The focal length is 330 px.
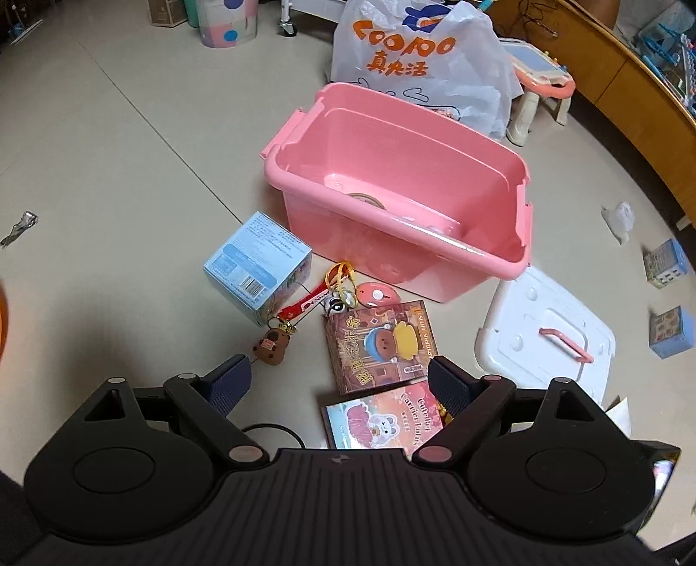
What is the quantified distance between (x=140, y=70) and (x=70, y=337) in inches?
26.78

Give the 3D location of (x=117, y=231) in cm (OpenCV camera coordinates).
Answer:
(-33.9, -7.9, 40.5)

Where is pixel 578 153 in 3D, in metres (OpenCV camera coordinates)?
(0.646, -0.350, 0.643)

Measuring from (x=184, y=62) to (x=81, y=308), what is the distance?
63.1 cm

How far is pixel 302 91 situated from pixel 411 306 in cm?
49.4

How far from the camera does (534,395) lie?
0.282 ft

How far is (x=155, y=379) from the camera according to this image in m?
0.337

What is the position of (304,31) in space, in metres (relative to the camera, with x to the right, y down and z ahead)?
(-0.096, -0.695, 0.692)

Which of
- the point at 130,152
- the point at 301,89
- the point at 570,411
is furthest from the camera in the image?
the point at 301,89

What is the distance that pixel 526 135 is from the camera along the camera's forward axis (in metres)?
0.572

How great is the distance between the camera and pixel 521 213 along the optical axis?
30.8 centimetres

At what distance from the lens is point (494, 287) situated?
1.451 feet

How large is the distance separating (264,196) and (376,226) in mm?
242

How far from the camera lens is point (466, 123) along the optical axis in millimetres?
513

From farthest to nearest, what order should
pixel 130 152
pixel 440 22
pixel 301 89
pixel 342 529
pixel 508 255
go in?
pixel 301 89 → pixel 130 152 → pixel 440 22 → pixel 508 255 → pixel 342 529

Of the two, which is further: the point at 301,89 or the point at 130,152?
the point at 301,89

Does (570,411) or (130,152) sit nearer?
(570,411)

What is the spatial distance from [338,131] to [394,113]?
3.25 inches

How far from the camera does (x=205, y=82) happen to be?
1.841ft

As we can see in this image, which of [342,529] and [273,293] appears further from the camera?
[273,293]

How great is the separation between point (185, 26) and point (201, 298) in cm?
93.8

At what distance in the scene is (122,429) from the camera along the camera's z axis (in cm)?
5.9

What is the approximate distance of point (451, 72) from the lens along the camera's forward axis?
0.449 m
